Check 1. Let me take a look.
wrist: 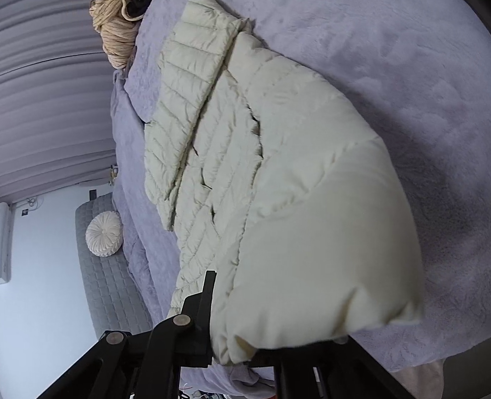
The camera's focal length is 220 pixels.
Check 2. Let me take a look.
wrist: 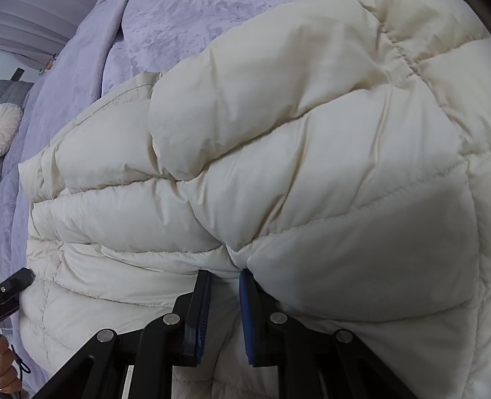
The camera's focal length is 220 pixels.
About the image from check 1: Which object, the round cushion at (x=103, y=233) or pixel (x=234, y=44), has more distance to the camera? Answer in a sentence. The round cushion at (x=103, y=233) lies farther out.
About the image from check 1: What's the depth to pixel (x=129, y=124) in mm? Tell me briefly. 778 mm, roughly.
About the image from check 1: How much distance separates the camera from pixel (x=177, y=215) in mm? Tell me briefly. 401 mm from the camera.
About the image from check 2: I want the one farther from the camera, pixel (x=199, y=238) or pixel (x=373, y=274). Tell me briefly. Looks like pixel (x=199, y=238).
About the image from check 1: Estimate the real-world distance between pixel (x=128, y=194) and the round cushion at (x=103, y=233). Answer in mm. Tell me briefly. ~732 mm
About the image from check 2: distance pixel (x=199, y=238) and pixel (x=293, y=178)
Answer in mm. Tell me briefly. 53 mm
